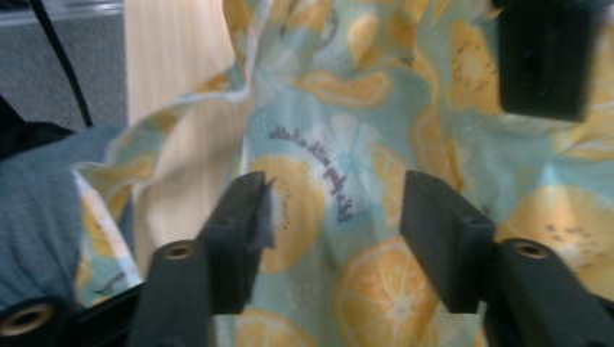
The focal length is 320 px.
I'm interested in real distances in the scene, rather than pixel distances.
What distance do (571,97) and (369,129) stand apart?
0.09 m

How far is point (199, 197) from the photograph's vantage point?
217 mm

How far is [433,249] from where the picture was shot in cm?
8.0

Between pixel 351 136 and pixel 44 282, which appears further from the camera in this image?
pixel 44 282

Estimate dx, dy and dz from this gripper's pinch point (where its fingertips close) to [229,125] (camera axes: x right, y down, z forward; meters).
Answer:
(-0.068, -0.044, 0.130)

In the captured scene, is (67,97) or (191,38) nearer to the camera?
(191,38)

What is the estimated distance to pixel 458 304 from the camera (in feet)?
0.24

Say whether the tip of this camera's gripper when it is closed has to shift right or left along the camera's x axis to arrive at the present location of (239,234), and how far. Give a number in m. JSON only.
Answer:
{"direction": "left", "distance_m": 0.024}

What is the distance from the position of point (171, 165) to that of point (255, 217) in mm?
164

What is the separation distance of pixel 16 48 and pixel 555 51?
5.044ft

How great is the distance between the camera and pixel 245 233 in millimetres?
75

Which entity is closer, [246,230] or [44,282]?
[246,230]

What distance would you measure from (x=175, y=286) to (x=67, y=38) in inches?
57.34

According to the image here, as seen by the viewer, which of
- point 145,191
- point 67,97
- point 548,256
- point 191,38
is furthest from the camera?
point 67,97

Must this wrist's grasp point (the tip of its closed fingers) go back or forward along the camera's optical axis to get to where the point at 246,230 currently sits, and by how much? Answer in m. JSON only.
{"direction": "back", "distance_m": 0.036}

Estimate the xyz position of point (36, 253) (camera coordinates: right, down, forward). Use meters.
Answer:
(-0.208, 0.062, 0.241)

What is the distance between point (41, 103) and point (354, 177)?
1275 mm

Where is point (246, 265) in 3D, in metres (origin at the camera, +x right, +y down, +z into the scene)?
(-0.015, 0.023, 0.077)

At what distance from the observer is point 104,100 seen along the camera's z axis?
1040 mm

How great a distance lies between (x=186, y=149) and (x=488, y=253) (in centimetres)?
21.0

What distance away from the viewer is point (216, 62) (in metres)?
0.27

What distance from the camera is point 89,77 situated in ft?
3.52

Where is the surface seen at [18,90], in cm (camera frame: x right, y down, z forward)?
(-95.5, -27.5, 103.7)

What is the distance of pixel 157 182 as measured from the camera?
218 millimetres

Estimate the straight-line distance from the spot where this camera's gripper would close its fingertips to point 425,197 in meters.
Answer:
0.04

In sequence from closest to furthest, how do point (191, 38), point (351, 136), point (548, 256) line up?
point (548, 256), point (351, 136), point (191, 38)

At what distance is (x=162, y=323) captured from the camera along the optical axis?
48 millimetres
